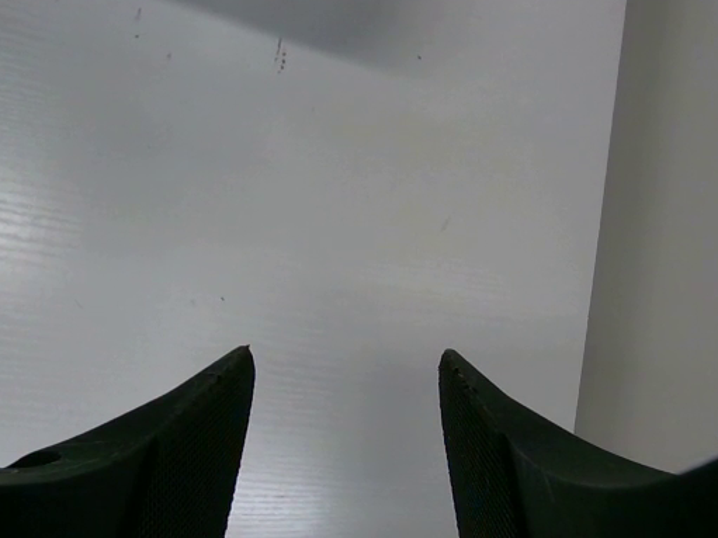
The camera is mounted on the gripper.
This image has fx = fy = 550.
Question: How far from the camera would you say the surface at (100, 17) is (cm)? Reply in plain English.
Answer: The z-distance from the camera to the surface at (100, 17) is 27 cm.

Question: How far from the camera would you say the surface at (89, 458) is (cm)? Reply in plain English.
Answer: The z-distance from the camera to the surface at (89, 458) is 7 cm.

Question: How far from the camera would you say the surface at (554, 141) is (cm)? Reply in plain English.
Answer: The z-distance from the camera to the surface at (554, 141) is 36 cm.

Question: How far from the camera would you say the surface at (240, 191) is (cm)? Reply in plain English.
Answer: The z-distance from the camera to the surface at (240, 191) is 29 cm.

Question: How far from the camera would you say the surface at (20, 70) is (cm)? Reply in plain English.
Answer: The z-distance from the camera to the surface at (20, 70) is 25 cm.

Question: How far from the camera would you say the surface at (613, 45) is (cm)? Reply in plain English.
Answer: The z-distance from the camera to the surface at (613, 45) is 38 cm.

